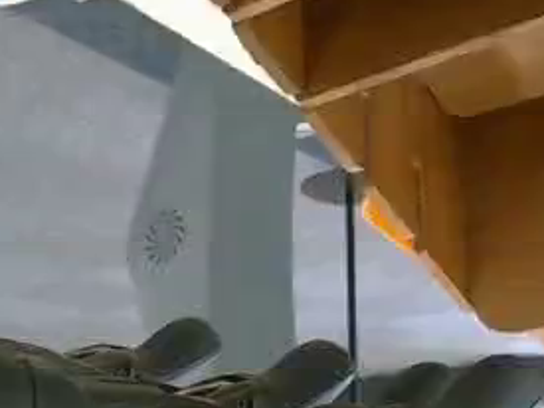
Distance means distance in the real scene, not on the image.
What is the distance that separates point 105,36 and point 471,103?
1.652m

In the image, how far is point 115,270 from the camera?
3.513 metres

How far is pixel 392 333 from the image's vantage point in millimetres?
4673

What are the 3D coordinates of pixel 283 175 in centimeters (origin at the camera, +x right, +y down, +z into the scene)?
(2.1, -5.0, 146.9)

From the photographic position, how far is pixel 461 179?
0.768 feet

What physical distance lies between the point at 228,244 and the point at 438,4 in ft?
3.883

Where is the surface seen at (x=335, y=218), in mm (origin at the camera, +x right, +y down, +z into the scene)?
(210, 48, 2833)

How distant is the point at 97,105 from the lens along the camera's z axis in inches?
83.16

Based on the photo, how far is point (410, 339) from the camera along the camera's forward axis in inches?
190.00

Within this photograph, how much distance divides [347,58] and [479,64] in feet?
0.189

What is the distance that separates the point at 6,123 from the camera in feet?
7.252

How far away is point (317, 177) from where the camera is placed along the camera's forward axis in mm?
2564

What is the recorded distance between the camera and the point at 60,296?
394.7 cm

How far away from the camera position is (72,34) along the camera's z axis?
1790 mm

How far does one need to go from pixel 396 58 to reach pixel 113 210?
2710 mm

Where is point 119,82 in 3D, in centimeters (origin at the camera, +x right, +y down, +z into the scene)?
(-35.4, -28.4, 199.3)
